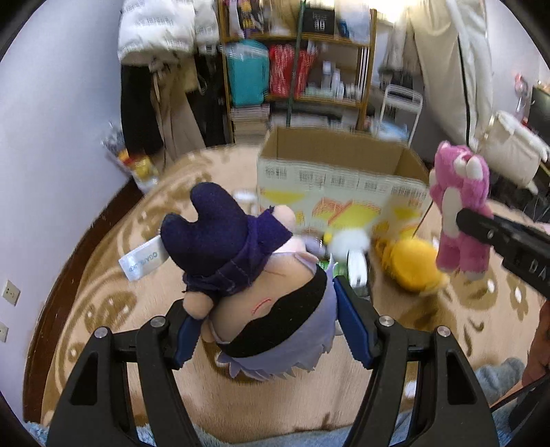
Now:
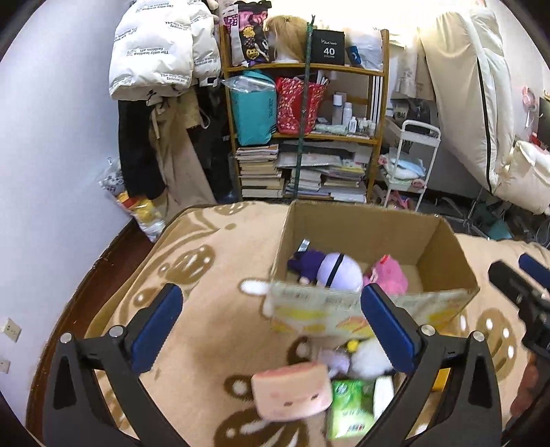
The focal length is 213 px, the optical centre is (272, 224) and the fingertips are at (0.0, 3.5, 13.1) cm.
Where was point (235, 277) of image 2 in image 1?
[228, 189]
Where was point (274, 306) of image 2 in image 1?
[260, 188]
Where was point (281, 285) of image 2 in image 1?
[264, 163]
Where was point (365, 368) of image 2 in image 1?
[339, 250]
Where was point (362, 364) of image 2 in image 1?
[336, 247]
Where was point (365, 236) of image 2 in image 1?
[338, 155]
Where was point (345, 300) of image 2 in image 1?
[316, 175]
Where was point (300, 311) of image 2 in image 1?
[281, 192]
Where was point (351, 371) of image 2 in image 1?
[327, 254]
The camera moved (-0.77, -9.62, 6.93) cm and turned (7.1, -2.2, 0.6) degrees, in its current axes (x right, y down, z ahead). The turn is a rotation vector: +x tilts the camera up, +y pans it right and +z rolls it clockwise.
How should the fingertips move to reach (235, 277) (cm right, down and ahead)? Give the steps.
Same point in image 1: (228, 189)
Lens distortion: small
With the camera's turn undone = (228, 189) rotated by (-7.1, 2.2, -0.6) degrees = (237, 216)
Shift in y = 216 - 277 = -61 px
Pixels from centre = 216 - 224 = -8 px
Depth = (focal length * move down - pixels from centre * move ahead) / shift = (213 * (-9.62) - (-8) * 6.93) / (-61) = (-2049.06 - (-55.44)) / (-61) = -1993.62 / (-61) = 32.7 cm
Right of the camera ~ -5.8 cm
Down from the camera ~ 8.5 cm
From the fingertips = (right, down, depth) - fingertips = (-5.8, 8.5, 32.7) - (0.0, 3.5, 13.1) = (-5.8, 5.0, 19.6) cm
If I closed now, would that point be between the fingertips? no
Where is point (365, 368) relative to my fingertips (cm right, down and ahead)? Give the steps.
Same point in image 1: (339, 250)
Lens distortion: too large to triangulate
Depth by eye ~ 17.6 cm
Right of the camera ~ 10.2 cm
Down from the camera ~ 15.8 cm
From the fingertips = (right, down, depth) - fingertips = (10.2, 15.8, 17.6) - (0.0, 3.5, 13.1) = (10.2, 12.3, 4.5) cm
If I closed now, would that point be between the fingertips? no
